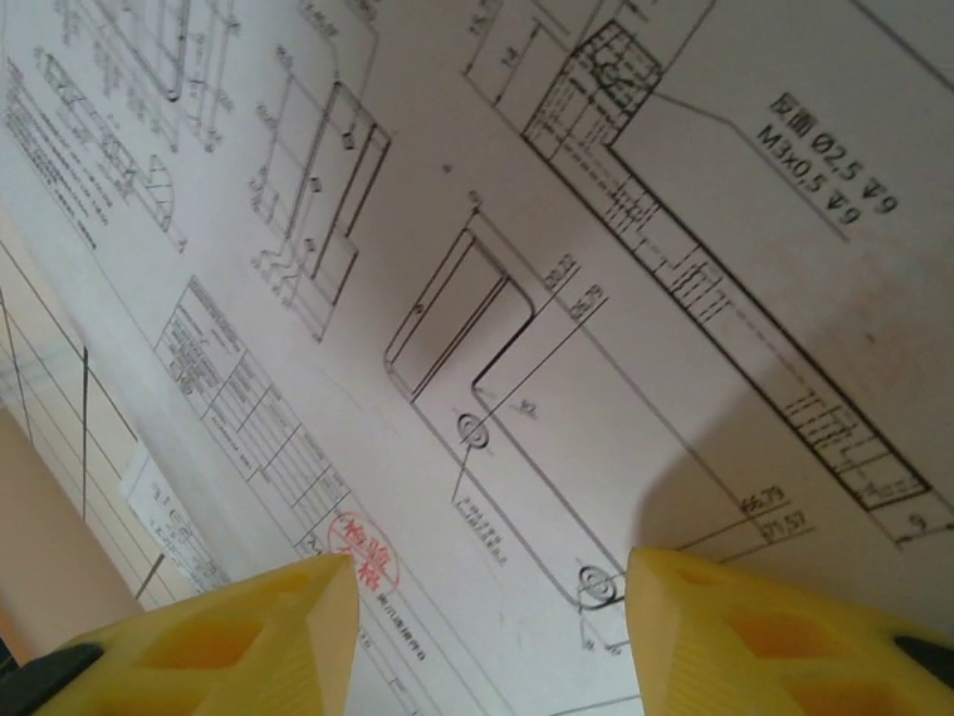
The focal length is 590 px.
**Question:** Sharing only one half of the picture, left or right, which half would mostly show the drawing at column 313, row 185?
**Answer:** left

**Question:** Gust hitting the drawing on its centre-facing side: would it move left or right in the photo?
**Answer:** left

**Question:** Scanning this photo from bottom to top, which of the drawing or the round red stamp do you reach last?
**Answer:** the drawing

**Question:** Sorting objects by depth in ascending order, with depth measured from the camera, which comes last, the round red stamp or the drawing?
**Answer:** the round red stamp

**Question:** A rangefinder aimed at the drawing accidentally measured the round red stamp instead. Is the resulting reading for the drawing too low or too high?
**Answer:** too high

